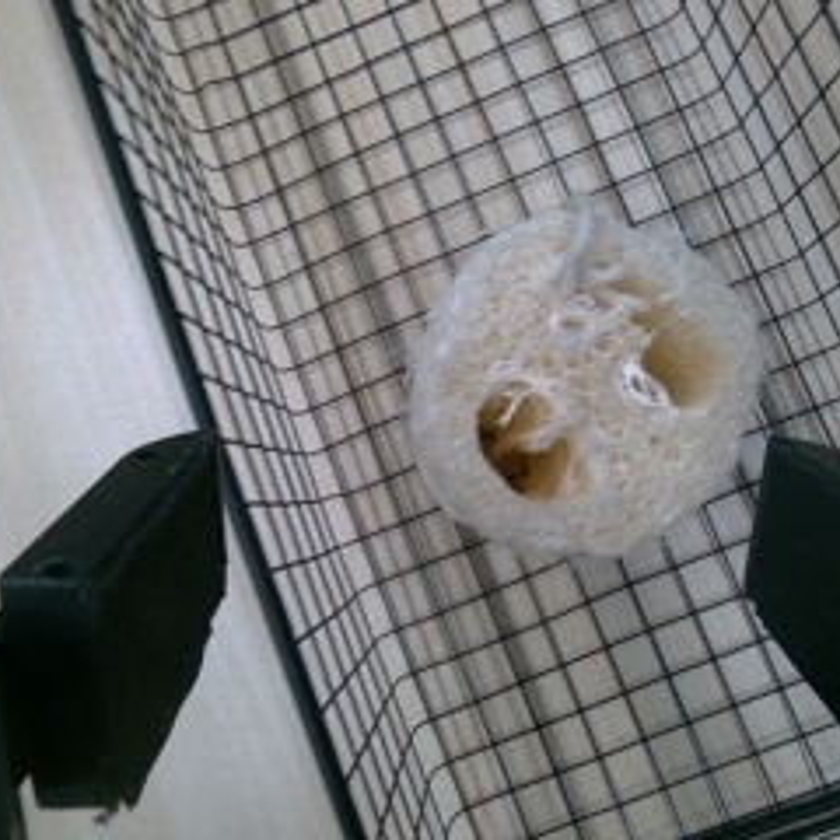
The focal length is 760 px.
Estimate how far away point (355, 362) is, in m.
0.220
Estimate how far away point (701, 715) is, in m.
0.202
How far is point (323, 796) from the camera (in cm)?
21.0
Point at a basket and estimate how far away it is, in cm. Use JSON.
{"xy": [540, 698], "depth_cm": 20.7}
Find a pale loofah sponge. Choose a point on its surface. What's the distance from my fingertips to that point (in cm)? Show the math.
Where the fingertips would meet: pixel (471, 464), depth ≈ 11.2 cm
Pale loofah sponge: pixel (586, 362), depth ≈ 13.3 cm
Ahead = object depth - fingertip depth = 13.3 - 11.2 = 2.1 cm
Right of the fingertips ≈ 2.2 cm
Down from the fingertips ≈ -1.6 cm
Distance = sqrt(ahead^2 + right^2 + down^2) = sqrt(2.1^2 + 2.2^2 + (-1.6)^2) = 3.4 cm
